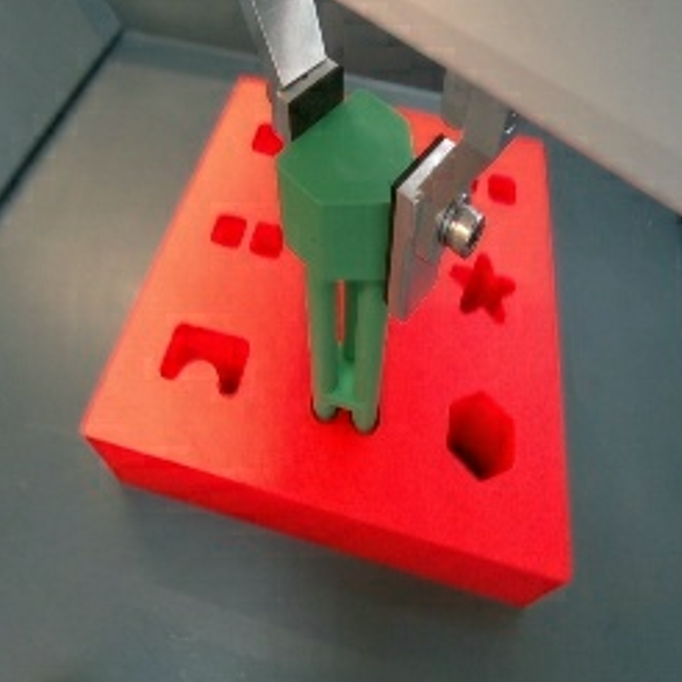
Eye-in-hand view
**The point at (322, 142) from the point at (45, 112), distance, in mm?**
About 342 millimetres.

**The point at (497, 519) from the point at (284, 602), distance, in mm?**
About 110 millimetres.

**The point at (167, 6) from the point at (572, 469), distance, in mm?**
About 454 millimetres.

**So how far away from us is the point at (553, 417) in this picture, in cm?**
Depth: 21.7 centimetres.

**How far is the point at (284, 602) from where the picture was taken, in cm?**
It's roughly 21.9 centimetres from the lens.

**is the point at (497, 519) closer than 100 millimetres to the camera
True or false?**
False

